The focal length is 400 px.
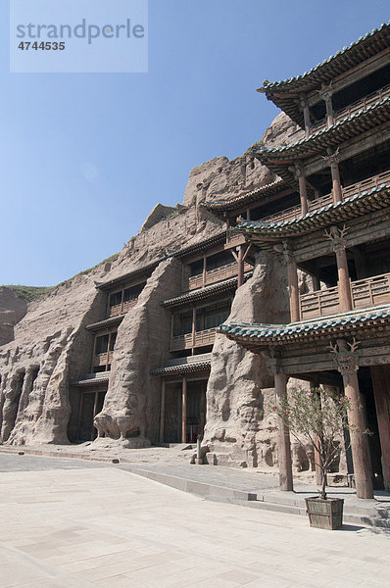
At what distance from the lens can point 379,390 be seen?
38.3ft

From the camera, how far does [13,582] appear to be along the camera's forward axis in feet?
13.1

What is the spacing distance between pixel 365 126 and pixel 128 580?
13703 millimetres

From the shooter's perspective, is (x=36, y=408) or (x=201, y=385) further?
(x=36, y=408)

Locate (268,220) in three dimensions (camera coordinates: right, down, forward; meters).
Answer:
(3.88, -3.88, 21.08)

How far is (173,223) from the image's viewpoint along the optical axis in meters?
33.9

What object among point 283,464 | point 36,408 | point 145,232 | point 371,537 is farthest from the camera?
point 145,232

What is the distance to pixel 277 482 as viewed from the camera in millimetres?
12836

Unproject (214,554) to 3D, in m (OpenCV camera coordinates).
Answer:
(0.25, 3.47, 5.28)

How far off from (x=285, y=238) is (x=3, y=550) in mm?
10935

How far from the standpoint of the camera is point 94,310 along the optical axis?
108 ft

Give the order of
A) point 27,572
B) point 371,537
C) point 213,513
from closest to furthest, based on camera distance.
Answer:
point 27,572 < point 371,537 < point 213,513

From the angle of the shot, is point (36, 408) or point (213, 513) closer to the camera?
point (213, 513)

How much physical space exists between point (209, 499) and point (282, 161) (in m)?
11.7

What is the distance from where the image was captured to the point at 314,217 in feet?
39.5

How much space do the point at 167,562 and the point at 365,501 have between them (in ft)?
20.5

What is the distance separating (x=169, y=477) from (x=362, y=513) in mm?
5806

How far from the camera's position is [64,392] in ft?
94.3

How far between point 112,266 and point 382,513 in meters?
35.0

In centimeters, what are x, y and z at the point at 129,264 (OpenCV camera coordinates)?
(-604, -277, 3675)

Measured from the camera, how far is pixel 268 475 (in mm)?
14766

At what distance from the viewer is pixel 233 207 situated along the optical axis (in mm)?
23219

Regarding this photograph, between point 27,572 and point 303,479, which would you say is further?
point 303,479
